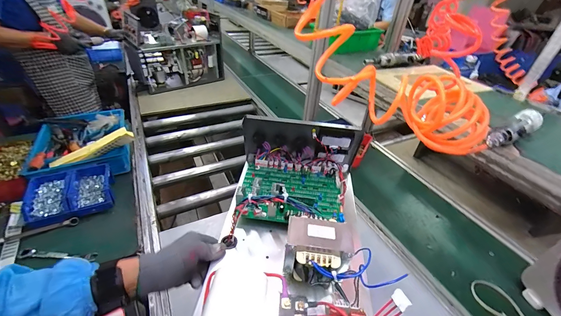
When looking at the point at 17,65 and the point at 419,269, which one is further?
the point at 17,65

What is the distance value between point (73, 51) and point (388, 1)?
194.6cm

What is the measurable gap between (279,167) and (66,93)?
143.6cm

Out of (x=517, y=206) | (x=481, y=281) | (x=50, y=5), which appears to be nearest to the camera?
(x=481, y=281)

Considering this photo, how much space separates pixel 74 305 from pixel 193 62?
4.544 ft

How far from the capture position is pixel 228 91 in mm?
1485

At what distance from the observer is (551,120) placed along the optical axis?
0.568 metres

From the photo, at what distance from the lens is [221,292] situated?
0.441 metres

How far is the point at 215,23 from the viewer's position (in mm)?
1434

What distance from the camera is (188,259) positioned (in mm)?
385

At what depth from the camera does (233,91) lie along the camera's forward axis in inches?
58.73

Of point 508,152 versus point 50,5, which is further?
point 50,5

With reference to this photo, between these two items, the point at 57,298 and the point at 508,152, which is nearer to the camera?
the point at 57,298

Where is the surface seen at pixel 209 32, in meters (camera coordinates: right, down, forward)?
(-0.401, -0.702, 1.446)

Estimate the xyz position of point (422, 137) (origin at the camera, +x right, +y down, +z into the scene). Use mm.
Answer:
(243, -35, 442)

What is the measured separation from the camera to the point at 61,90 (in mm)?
1369

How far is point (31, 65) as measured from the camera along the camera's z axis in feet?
4.046

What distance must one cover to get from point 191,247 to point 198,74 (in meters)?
1.369

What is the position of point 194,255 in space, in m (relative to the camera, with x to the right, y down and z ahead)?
(-0.129, 0.147, 0.389)

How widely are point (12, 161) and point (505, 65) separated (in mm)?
2071

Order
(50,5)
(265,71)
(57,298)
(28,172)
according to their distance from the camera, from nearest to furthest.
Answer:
(57,298) < (28,172) < (50,5) < (265,71)

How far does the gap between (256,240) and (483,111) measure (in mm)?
432

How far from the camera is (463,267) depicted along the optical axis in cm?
72.4
